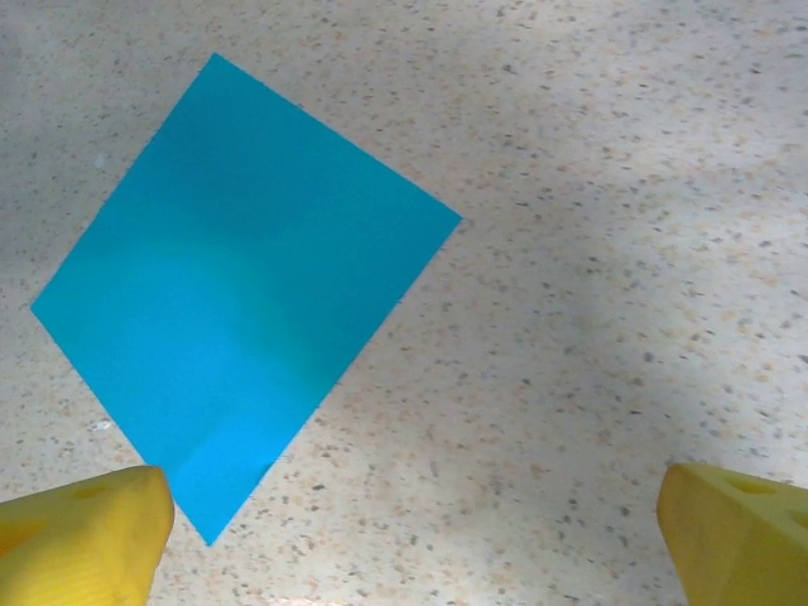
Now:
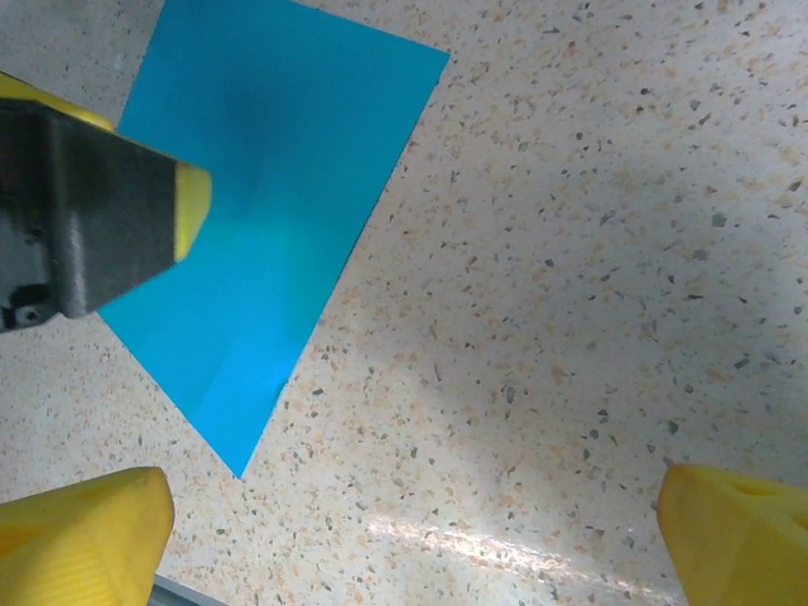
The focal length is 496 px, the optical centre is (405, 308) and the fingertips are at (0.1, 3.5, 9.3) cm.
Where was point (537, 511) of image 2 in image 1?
[523, 586]
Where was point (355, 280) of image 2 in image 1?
[356, 387]
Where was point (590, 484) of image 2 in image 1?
[565, 560]
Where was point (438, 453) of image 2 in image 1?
[436, 540]
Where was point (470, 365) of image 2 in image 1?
[462, 463]
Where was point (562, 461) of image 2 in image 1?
[542, 542]
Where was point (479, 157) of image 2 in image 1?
[467, 292]
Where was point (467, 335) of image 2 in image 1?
[460, 438]
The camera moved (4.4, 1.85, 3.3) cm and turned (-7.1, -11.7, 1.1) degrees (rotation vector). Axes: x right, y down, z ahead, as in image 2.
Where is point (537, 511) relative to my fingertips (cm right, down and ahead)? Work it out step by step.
In image 1: (523, 586)
Lens distortion: small
Without the rotation = (523, 586) rotated by (7.1, 11.7, -1.1) degrees = (631, 523)
Shift in x = 631 - 537 = 94 px
Pixels from centre = 631 - 405 = 226 px
Depth = (focal length * move right - pixels from centre * move ahead) / shift = (496 * 4.4 - 226 * 3.3) / 94 = (2182.4 - 745.8) / 94 = 1436.6 / 94 = 15.3 cm
Right of the camera = (x - centre x) * depth / focal length = (537 - 405) * 15.3 / 496 = 4.1 cm
Down from the camera = (y - centre y) * depth / focal length = (511 - 308) * 15.3 / 496 = 6.3 cm
Offset = (right, down, depth) - fingertips = (4.1, 6.3, 15.3) - (0.1, 3.5, 9.3) = (4.0, 2.8, 6.0) cm
If I closed now, would that point be between the fingertips? no
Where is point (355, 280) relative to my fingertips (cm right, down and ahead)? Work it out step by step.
In image 1: (356, 387)
Lens distortion: small
Without the rotation = (356, 387) rotated by (7.1, 11.7, -1.1) degrees = (459, 325)
Shift in x = 459 - 355 = 104 px
Pixels from centre = 459 - 405 = 54 px
Depth = (focal length * move right - pixels from centre * move ahead) / shift = (496 * 4.4 - 54 * 3.3) / 104 = (2182.4 - 178.2) / 104 = 2004.2 / 104 = 19.3 cm
Right of the camera = (x - centre x) * depth / focal length = (355 - 405) * 19.3 / 496 = -1.9 cm
Down from the camera = (y - centre y) * depth / focal length = (280 - 308) * 19.3 / 496 = -1.1 cm
Offset = (right, down, depth) - fingertips = (-1.9, -1.1, 19.3) - (0.1, 3.5, 9.3) = (-2.0, -4.6, 10.0) cm
If I closed now, would that point be between the fingertips? no
